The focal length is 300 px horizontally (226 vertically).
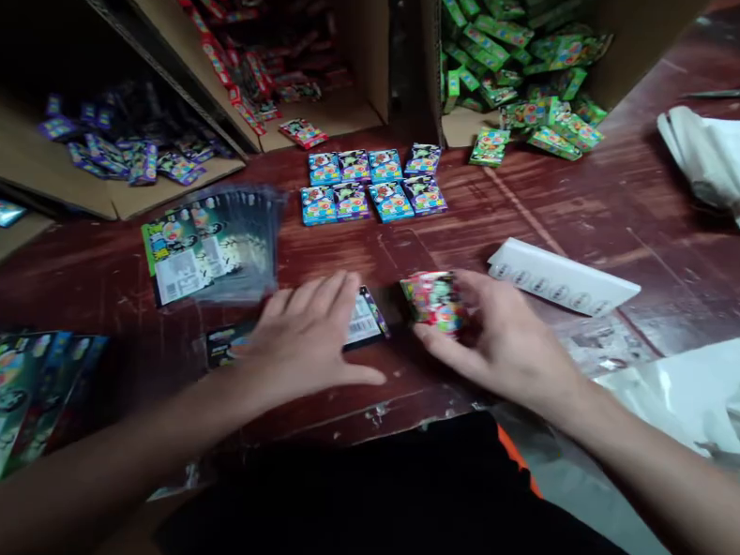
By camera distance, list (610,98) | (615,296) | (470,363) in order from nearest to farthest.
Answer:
1. (470,363)
2. (615,296)
3. (610,98)

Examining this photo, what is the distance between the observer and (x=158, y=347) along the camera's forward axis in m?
0.39

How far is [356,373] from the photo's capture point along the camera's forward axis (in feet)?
1.04

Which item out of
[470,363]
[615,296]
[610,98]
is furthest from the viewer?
[610,98]

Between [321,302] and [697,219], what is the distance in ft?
1.67

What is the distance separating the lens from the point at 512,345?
8.83 inches

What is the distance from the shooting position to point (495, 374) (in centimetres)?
22.8

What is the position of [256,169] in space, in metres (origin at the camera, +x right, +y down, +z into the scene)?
(-0.186, -0.236, 0.476)

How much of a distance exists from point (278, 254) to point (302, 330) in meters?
0.18

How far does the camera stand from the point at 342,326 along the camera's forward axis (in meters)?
0.30

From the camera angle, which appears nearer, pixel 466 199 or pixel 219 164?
pixel 466 199

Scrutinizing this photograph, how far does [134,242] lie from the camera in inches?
17.99

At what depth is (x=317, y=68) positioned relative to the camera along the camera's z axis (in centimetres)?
51.3

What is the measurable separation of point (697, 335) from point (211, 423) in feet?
1.57

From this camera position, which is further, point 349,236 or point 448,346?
point 349,236

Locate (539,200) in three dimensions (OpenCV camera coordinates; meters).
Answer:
(0.242, -0.145, 0.402)

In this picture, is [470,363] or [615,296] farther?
[615,296]

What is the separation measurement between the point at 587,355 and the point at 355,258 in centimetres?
30.1

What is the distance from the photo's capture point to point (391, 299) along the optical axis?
36.8cm

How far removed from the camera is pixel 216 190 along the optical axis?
467mm

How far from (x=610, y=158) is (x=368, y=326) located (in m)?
0.49

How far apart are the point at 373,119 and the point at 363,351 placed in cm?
50.2

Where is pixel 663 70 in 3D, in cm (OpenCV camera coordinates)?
(57.0, -53.3, 49.2)
